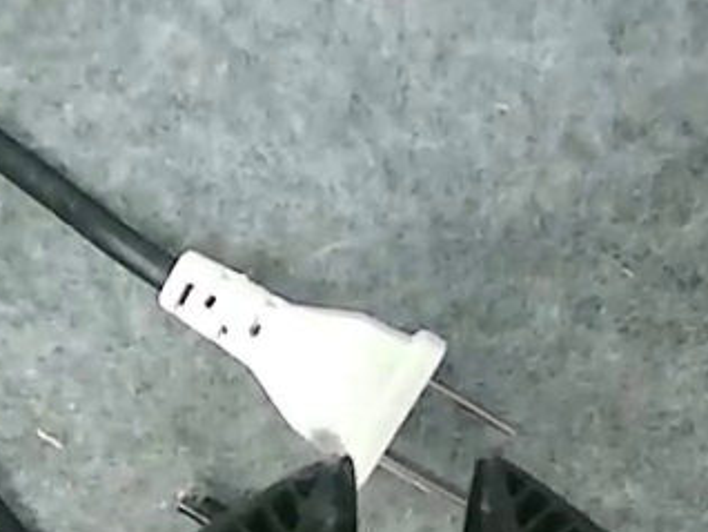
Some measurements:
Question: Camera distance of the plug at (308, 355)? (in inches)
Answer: 5.6 in

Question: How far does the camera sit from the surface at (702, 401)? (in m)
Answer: 0.153 m

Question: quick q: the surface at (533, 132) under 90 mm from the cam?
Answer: no

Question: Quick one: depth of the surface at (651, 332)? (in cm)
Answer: 15.3 cm

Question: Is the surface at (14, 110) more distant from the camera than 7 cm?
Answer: yes

